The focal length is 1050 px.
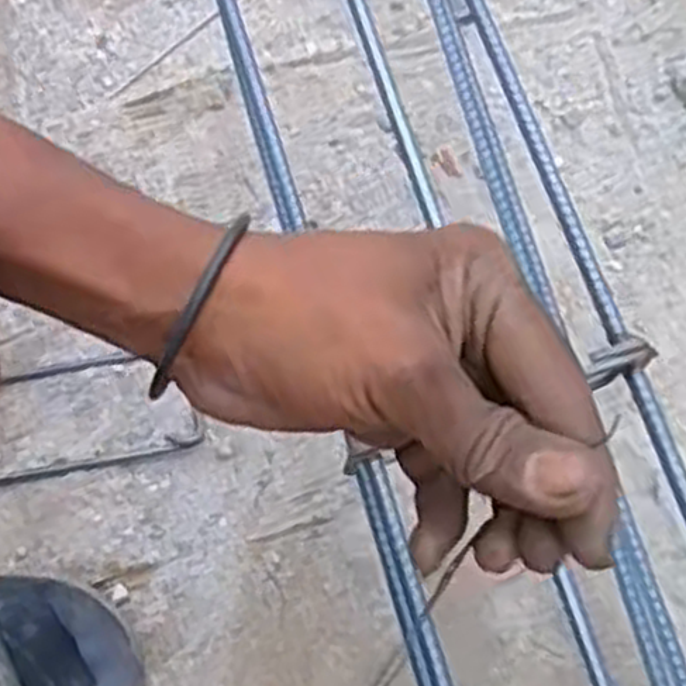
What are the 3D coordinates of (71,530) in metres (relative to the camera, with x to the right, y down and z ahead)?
(-0.163, 0.111, 0.614)

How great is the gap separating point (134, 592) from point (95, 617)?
0.117ft

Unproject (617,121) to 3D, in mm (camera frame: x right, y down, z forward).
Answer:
(188, -155, 762)

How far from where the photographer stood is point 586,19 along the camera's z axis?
79.2 centimetres

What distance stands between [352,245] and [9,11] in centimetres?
55.6

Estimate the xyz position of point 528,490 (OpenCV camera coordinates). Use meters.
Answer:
(0.044, 0.036, 0.265)

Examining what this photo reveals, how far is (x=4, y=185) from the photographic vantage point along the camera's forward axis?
27.4 centimetres

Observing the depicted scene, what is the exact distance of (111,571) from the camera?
60.7cm

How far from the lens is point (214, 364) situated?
0.283 metres

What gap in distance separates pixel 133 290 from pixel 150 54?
503mm

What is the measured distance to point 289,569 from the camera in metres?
0.618

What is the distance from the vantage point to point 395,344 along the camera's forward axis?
265 mm

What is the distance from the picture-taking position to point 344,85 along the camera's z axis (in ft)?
2.459

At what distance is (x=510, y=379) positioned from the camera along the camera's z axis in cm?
28.5

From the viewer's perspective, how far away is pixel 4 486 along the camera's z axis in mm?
618
